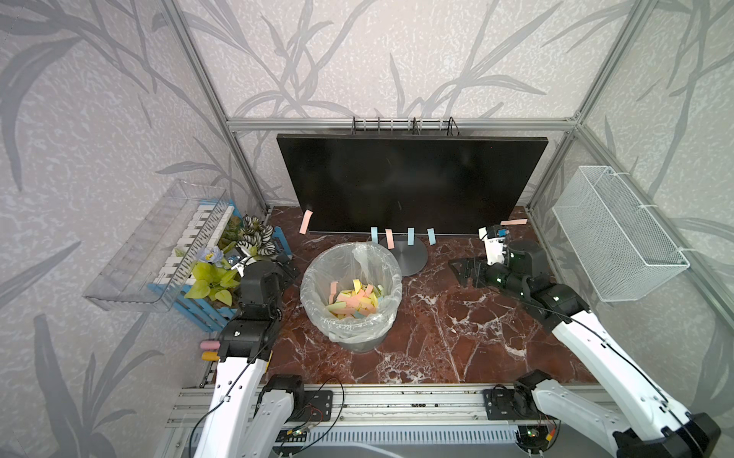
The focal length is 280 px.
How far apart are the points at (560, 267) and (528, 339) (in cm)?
37.5
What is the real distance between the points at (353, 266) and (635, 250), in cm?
68.5
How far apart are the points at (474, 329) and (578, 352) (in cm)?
42.9
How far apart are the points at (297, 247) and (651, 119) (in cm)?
114.3
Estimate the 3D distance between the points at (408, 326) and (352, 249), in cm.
32.9
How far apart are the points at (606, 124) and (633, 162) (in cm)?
16.4
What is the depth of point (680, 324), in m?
0.652
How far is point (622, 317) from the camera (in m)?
0.813
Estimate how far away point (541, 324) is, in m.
0.532
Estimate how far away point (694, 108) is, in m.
0.624
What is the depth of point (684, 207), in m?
0.642
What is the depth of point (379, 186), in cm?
91.3
